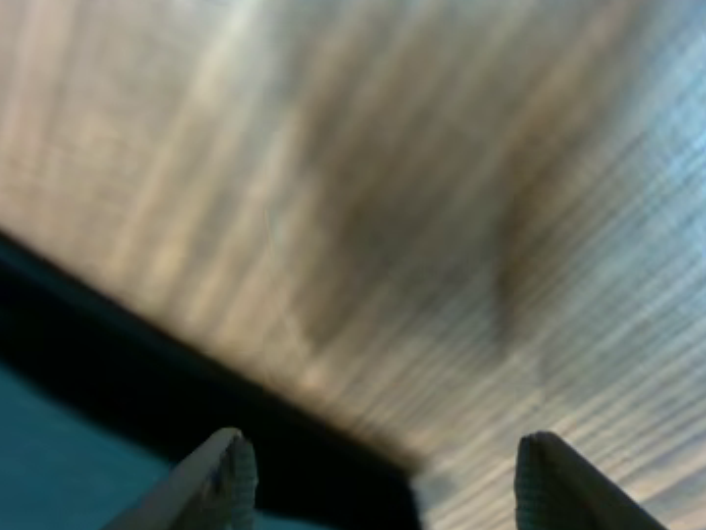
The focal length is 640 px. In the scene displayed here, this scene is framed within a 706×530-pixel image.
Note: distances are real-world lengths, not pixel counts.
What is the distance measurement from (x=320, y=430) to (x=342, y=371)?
0.021m

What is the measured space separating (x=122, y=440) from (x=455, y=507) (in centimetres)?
7.5

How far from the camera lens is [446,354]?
0.361 ft

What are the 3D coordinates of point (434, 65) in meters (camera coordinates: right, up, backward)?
(0.010, 0.025, -0.078)

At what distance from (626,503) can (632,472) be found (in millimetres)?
55

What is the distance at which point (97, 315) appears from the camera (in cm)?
12.7

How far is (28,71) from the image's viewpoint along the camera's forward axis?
0.094 meters

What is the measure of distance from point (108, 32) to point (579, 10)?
0.062 m

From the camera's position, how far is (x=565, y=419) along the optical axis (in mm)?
113

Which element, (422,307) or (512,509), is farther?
(512,509)

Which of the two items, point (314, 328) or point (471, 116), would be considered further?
point (314, 328)

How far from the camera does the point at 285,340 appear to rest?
11.9 cm

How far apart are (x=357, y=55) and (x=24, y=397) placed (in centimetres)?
11.2

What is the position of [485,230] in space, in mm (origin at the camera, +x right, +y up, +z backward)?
(19, 5, -92)

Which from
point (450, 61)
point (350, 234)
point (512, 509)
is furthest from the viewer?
point (512, 509)

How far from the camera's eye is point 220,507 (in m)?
0.081

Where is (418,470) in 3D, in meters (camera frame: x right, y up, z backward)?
(0.014, -0.042, -0.134)

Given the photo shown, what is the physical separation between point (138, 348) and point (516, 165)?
8.5 cm

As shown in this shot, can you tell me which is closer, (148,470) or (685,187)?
(685,187)

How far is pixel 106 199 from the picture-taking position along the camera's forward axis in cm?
10.7

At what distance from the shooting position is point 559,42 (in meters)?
0.072

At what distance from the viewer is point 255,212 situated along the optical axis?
0.101 meters

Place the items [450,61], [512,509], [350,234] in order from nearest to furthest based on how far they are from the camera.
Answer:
[450,61] → [350,234] → [512,509]
